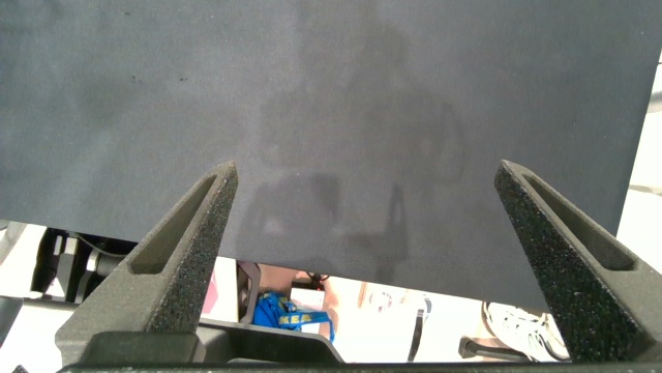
Figure out whether the surface at (170, 140) or the surface at (630, 65) is nearer the camera. Answer in a sentence.
That would be the surface at (170, 140).
Determine whether the surface at (192, 111) is positioned at a distance of less than 400 millimetres from the camera.
Yes.
Which one is deeper in the image, the surface at (274, 38) or the surface at (137, 264)? Answer in a sentence.
It would be the surface at (274, 38).
Report the depth value at the surface at (630, 151). (Unit: millimeters) No need to be exact. Answer in a sentence.
It's about 289 millimetres away.
how far is it the surface at (457, 159) to the surface at (630, 151)
(Unit: millimeters) No need to be exact. Tell me briefly.
Around 158 millimetres.
Tell me the distance from the viewpoint to the surface at (457, 159). (Unit: millimeters) No need to be exact. Tell me briefly.
Around 271 millimetres.
